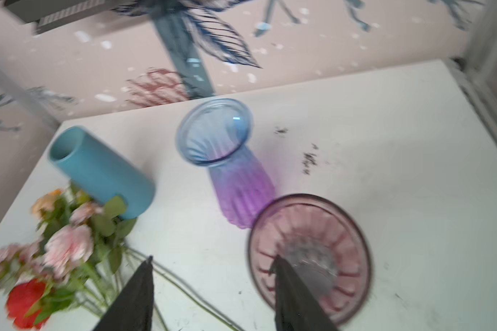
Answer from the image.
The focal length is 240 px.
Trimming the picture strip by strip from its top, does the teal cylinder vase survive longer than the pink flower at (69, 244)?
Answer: no
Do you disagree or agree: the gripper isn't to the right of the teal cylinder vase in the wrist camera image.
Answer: disagree
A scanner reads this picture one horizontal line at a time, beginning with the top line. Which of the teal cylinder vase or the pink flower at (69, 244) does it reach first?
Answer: the teal cylinder vase
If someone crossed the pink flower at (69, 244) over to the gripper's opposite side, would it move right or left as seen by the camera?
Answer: right
